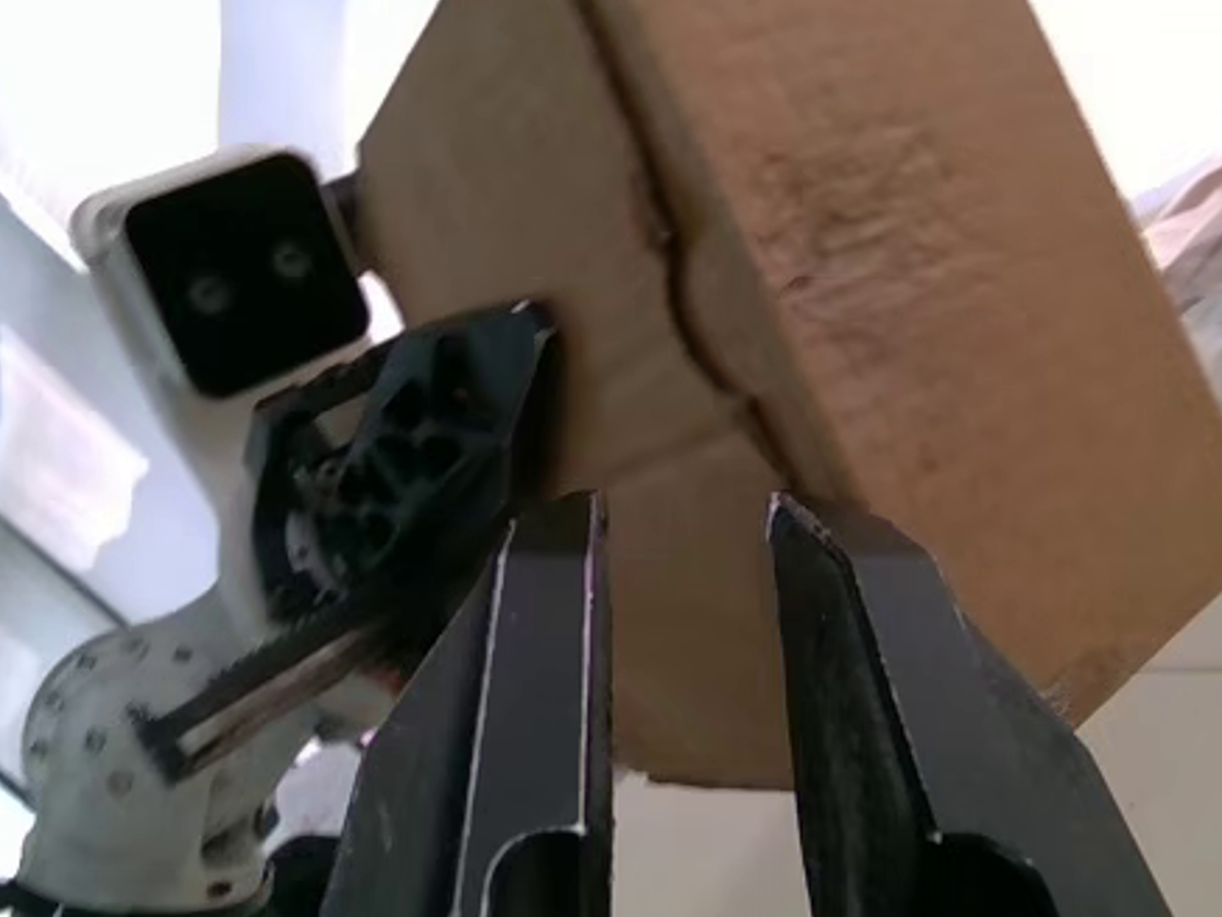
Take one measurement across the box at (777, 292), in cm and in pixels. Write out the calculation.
Physical size ≈ 7.5 cm
Edges: (564, 393), (1091, 146)
Size in pixels = sqrt((1091 - 564)^2 + (393 - 146)^2) = 582 px
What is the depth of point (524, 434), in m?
0.157
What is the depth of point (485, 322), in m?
0.151
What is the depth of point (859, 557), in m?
0.079
